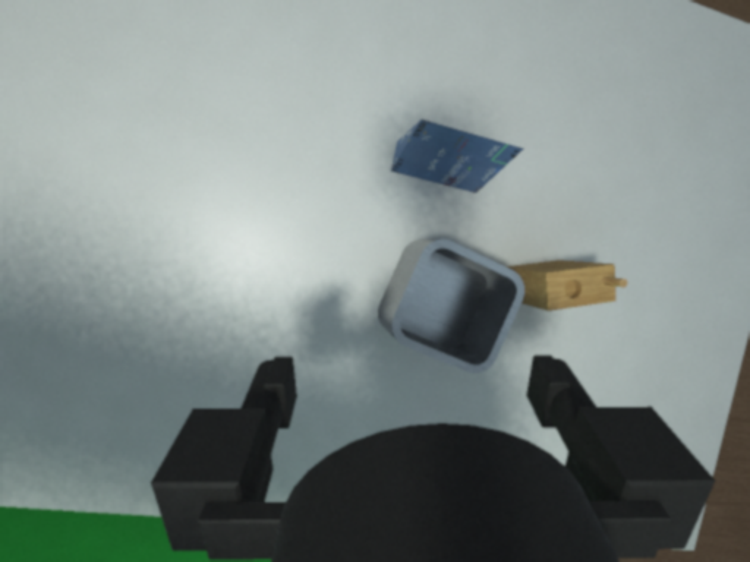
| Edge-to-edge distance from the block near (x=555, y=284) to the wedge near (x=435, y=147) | 0.07m |
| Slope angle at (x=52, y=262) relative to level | 0 deg |
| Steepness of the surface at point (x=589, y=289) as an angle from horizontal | 1 deg |
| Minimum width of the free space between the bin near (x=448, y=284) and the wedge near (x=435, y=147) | 0.05m |
